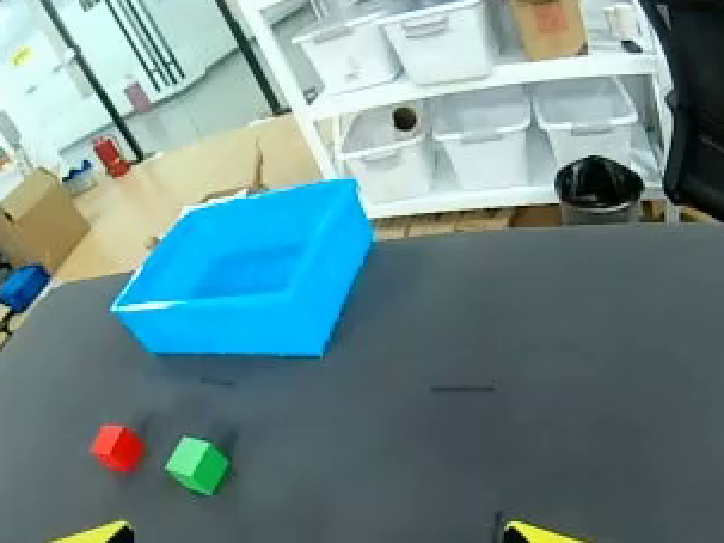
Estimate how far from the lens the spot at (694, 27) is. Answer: 0.698m
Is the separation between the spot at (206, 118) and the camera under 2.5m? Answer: no
